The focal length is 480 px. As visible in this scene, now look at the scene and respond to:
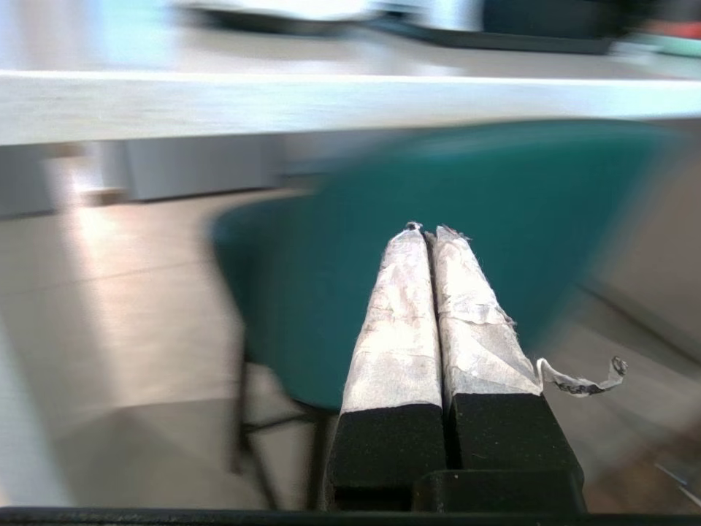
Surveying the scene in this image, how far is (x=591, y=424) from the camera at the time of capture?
1.165 m

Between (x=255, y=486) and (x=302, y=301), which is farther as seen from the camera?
(x=255, y=486)

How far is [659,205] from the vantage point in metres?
1.359

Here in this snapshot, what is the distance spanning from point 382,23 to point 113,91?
18.22 inches

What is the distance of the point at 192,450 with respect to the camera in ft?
3.564

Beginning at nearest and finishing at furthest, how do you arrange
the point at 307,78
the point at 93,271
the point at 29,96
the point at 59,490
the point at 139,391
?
the point at 29,96 < the point at 307,78 < the point at 59,490 < the point at 139,391 < the point at 93,271

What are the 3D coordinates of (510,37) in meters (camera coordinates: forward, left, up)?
(0.634, -0.221, 0.311)

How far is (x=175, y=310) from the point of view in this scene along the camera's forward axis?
151.6 cm

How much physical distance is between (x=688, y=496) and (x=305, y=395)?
1.040m

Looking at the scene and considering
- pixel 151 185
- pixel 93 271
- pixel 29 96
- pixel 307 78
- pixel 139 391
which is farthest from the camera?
pixel 151 185

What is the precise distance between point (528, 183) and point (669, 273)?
1305mm

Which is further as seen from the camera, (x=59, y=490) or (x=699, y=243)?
(x=699, y=243)

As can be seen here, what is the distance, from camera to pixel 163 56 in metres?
0.351

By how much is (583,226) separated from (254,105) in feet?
1.139

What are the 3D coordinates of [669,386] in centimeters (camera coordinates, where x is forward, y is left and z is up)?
(128.5, -92.3, -35.8)

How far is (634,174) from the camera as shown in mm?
458

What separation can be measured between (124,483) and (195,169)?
1494mm

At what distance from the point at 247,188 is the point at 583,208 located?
2.048 metres

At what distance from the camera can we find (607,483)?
1028 millimetres

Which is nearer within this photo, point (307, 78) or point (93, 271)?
point (307, 78)

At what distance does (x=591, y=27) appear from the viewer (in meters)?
0.725

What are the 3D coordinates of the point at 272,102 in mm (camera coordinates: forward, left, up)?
(352, 57, 118)

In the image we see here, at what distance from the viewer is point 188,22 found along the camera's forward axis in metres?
0.495
